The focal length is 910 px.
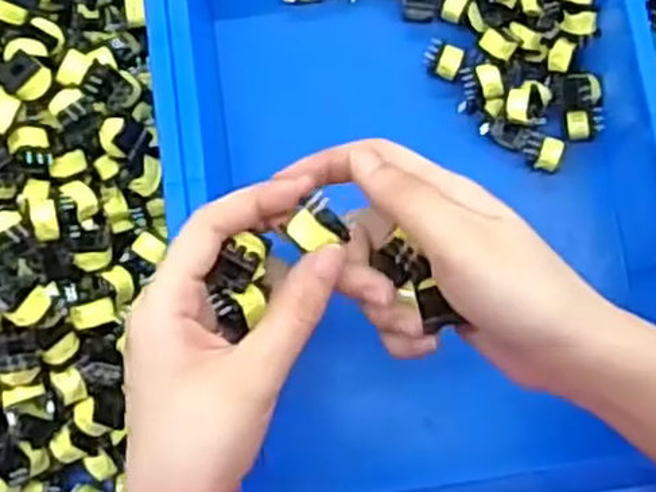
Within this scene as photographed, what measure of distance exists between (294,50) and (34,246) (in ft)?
0.602

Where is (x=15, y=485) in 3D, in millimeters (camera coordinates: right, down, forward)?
(-150, 115, 458)

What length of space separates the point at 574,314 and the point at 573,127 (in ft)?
0.607

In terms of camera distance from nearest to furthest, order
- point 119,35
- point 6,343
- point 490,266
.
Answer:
1. point 490,266
2. point 6,343
3. point 119,35

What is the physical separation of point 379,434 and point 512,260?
0.628 ft

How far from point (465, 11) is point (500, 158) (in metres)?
0.084

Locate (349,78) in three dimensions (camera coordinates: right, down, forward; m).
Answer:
(0.013, -0.096, 0.517)

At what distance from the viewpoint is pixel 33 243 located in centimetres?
42.8

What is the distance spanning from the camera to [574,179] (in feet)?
1.634

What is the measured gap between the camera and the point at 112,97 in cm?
44.6

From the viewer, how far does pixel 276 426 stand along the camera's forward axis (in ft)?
1.620

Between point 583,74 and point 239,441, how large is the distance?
267mm

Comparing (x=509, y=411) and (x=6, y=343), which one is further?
(x=509, y=411)

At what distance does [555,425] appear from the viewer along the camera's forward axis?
1.552 feet

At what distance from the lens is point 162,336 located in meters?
0.336

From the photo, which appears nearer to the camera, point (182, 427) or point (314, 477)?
point (182, 427)

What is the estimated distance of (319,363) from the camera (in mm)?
501

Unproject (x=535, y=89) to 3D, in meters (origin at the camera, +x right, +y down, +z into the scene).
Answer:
(0.112, -0.084, 0.477)

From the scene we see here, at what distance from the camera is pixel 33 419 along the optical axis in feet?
1.465

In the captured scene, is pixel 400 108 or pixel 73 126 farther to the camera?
pixel 400 108

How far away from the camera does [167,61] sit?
0.435 meters

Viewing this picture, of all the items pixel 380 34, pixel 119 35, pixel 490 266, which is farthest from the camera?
pixel 380 34

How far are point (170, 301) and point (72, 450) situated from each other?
154mm
